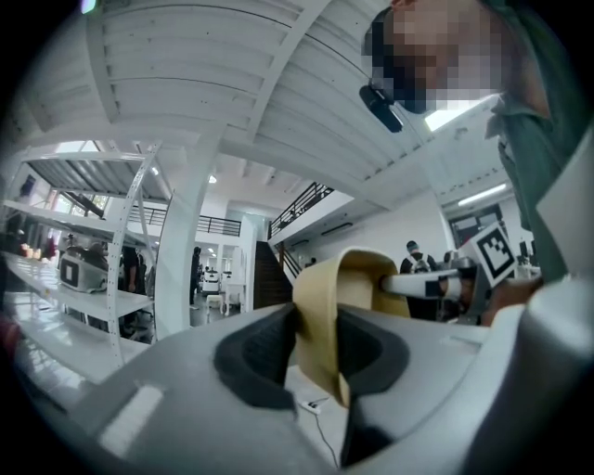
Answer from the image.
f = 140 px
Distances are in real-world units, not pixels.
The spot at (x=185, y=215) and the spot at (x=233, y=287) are 8.3 feet apart.
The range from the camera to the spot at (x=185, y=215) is 3.0 feet.
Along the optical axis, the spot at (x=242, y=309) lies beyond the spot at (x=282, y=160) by 3.9 feet.
